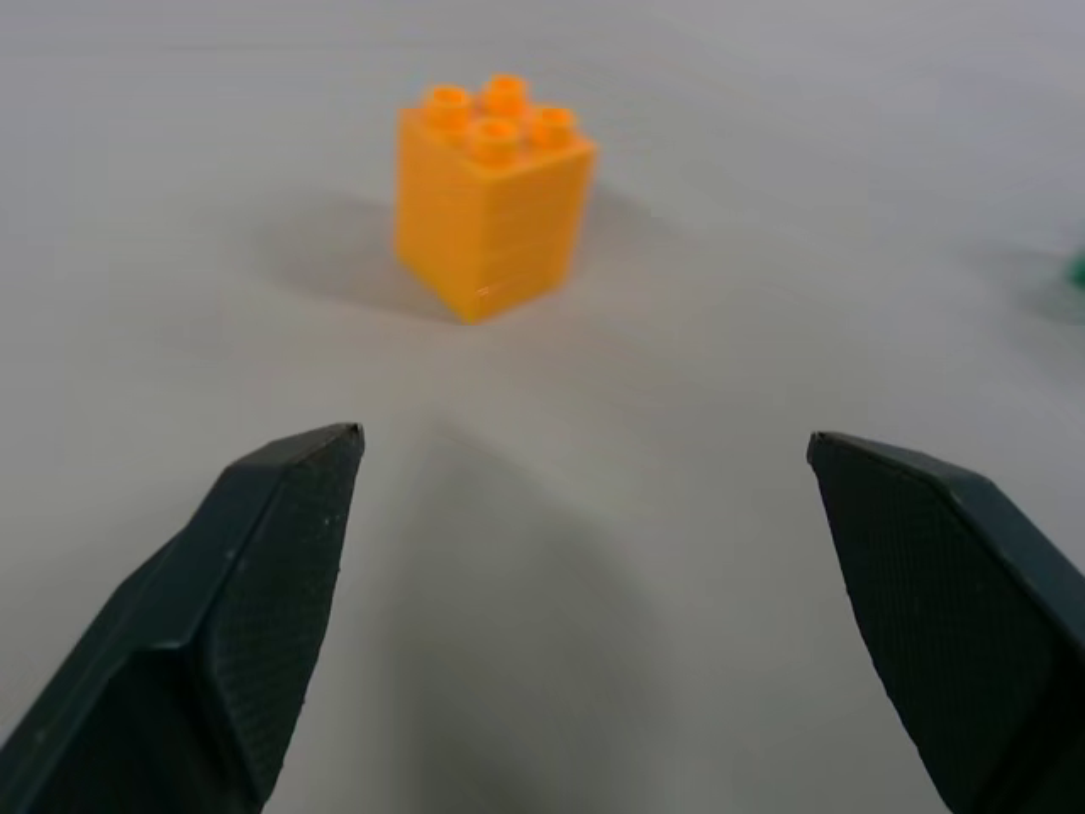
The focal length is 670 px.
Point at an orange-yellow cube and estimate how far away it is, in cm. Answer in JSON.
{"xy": [492, 197], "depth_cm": 14.1}
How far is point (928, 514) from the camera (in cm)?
7.2
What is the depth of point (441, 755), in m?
0.080
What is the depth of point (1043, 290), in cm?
19.6
